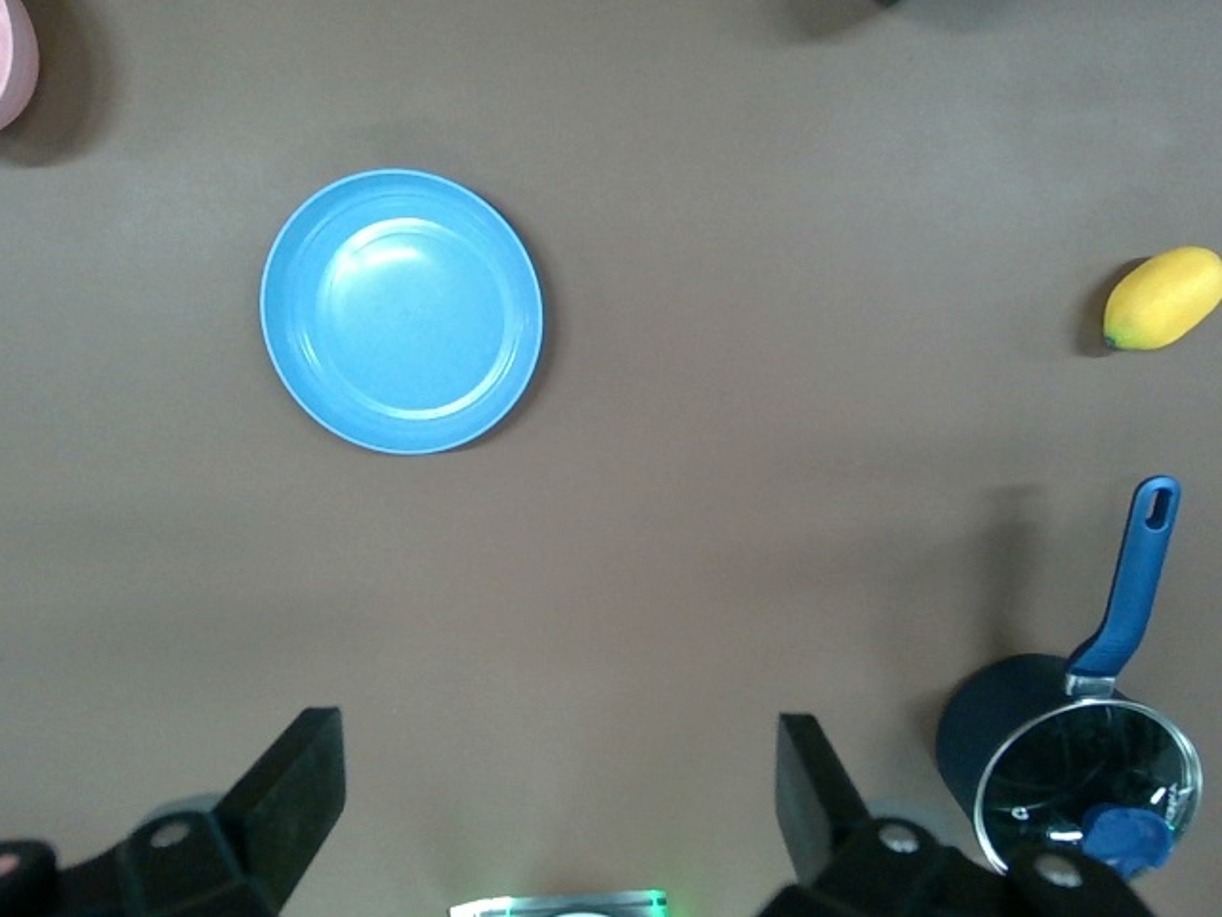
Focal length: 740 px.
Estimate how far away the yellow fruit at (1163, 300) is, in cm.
52.3
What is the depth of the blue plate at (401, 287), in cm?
52.6
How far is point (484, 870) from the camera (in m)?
0.652
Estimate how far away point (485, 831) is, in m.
0.644
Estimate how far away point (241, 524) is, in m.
0.578
